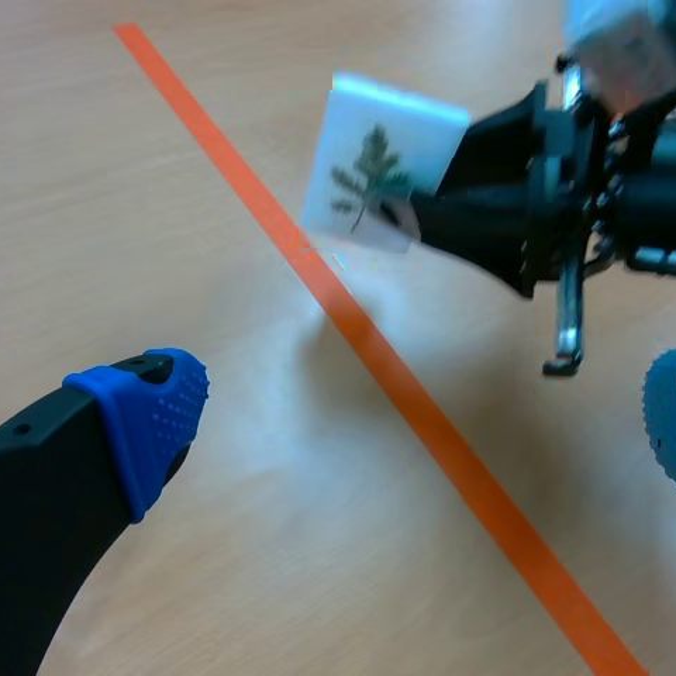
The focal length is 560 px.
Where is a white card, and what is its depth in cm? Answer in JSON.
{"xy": [385, 134], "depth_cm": 22.8}
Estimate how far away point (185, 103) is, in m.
0.384
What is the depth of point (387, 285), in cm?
32.5
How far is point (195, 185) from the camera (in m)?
0.347
